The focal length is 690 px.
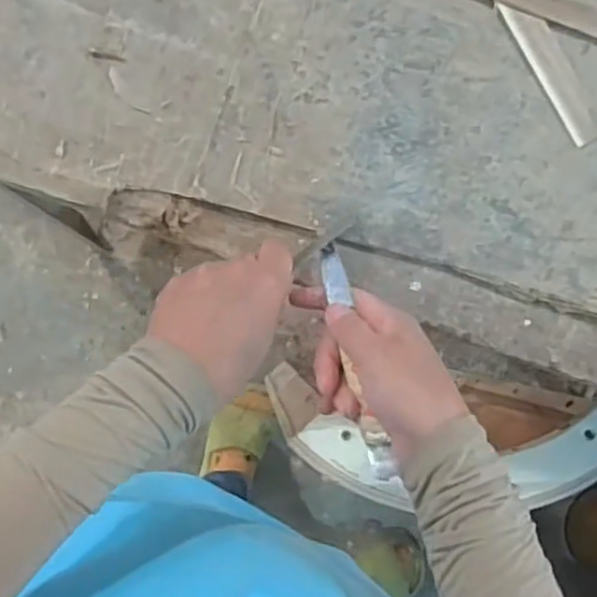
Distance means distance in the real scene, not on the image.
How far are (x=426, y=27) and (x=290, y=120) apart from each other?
113 mm

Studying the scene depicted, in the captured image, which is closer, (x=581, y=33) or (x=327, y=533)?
(x=581, y=33)

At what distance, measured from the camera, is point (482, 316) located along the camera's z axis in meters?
0.479

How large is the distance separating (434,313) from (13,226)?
1019 millimetres

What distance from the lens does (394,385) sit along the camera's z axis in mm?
360

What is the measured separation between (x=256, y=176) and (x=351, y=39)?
0.114 m

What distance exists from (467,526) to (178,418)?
15.5 centimetres

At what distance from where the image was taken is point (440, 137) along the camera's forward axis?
0.480 metres

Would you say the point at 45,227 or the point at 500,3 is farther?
the point at 45,227

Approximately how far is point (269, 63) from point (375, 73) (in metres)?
0.072

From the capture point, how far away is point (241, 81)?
1.526 feet

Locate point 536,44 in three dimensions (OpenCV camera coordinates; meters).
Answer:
(0.162, -0.173, 0.486)

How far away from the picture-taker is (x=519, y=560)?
32.3 cm

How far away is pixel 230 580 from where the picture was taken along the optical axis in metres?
0.335

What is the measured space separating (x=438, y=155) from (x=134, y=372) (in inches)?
10.12

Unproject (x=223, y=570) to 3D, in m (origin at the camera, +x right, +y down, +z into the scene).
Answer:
(-0.038, 0.137, 0.341)

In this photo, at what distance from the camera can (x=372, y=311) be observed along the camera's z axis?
16.05 inches

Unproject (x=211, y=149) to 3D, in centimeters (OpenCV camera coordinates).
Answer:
(-5.8, -9.8, 46.1)

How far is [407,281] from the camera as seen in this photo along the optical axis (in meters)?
0.476

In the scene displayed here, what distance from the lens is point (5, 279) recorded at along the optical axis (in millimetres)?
1252
